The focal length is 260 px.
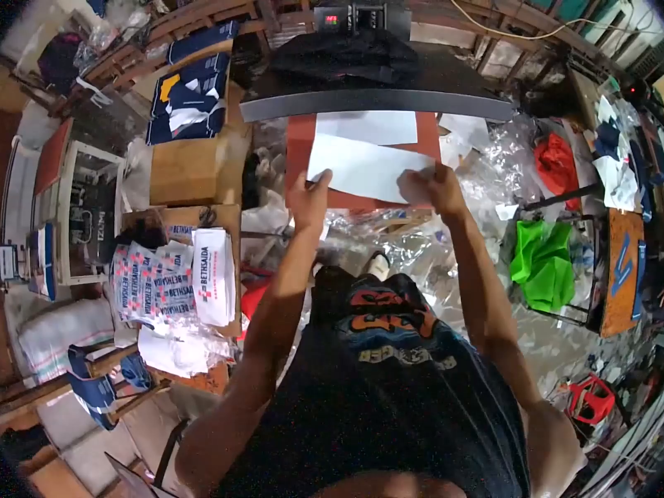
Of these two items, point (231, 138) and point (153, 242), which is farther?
point (231, 138)

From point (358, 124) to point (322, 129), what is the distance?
9.1 cm

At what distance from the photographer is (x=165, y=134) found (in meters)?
0.840

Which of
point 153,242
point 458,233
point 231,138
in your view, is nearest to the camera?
point 458,233

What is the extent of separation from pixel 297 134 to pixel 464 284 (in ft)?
1.733

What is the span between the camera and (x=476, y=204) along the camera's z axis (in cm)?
133.3

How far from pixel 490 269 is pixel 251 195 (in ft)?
4.064

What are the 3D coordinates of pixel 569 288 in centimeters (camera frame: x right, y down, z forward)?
(155.8, 27.9, 111.1)

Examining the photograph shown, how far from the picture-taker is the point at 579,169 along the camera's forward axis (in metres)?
0.882

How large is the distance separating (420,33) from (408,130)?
1483mm

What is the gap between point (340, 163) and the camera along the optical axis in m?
0.485

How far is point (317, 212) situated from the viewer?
1.524ft

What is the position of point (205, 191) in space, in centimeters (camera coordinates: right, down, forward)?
(-50.2, -22.4, 90.2)

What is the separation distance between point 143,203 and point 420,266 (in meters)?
1.976

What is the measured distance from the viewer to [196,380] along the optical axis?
28.67 inches

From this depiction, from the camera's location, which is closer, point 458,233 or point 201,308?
point 458,233

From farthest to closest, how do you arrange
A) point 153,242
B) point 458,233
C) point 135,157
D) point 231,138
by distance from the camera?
1. point 135,157
2. point 231,138
3. point 153,242
4. point 458,233

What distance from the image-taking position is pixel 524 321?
4.298ft

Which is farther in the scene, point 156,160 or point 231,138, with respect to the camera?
point 231,138

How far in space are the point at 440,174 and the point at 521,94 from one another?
1640 mm

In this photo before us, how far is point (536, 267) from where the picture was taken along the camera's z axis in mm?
1155

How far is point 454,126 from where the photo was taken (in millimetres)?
1304

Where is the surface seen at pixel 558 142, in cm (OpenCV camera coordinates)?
(134.2, -62.2, 95.3)
